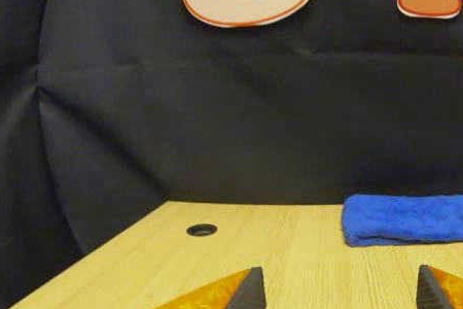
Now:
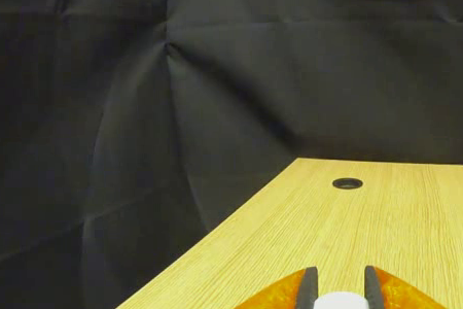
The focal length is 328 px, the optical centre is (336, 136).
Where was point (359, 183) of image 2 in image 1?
[213, 230]
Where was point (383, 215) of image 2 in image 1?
[220, 266]
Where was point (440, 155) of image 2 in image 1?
[310, 195]
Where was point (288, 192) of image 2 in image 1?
[140, 239]
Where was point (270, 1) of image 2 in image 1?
[128, 41]
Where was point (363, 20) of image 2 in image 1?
[219, 57]
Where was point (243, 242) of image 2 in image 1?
[79, 289]
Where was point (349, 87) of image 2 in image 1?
[202, 127]
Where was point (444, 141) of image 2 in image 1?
[307, 181]
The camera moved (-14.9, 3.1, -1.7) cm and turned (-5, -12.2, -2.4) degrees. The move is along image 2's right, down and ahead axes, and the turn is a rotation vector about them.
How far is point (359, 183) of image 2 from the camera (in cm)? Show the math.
Match in image 1: (213, 230)
Lens distortion: too large to triangulate
Depth: about 59.2 cm
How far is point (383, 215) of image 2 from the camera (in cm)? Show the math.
Match in image 1: (220, 266)
Lens distortion: too large to triangulate
Depth: about 46.2 cm
